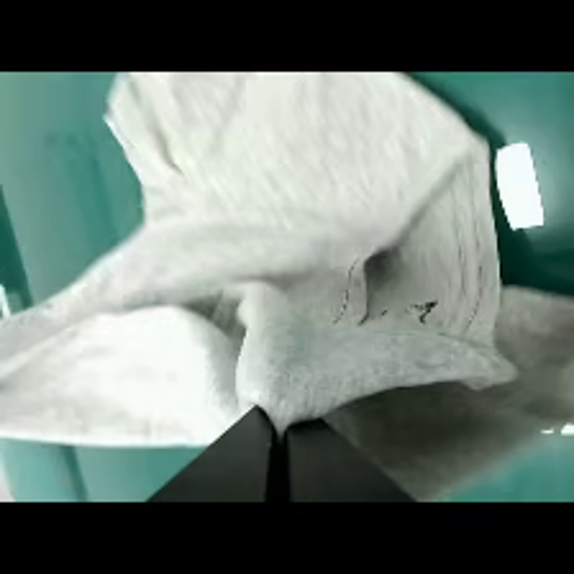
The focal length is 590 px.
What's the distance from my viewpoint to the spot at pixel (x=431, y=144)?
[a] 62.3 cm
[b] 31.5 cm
b
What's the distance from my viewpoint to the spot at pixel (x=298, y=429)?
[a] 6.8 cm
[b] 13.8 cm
b
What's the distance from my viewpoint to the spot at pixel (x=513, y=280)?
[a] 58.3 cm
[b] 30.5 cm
b
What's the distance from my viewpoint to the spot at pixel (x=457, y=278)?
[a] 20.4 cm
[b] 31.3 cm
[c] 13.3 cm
b
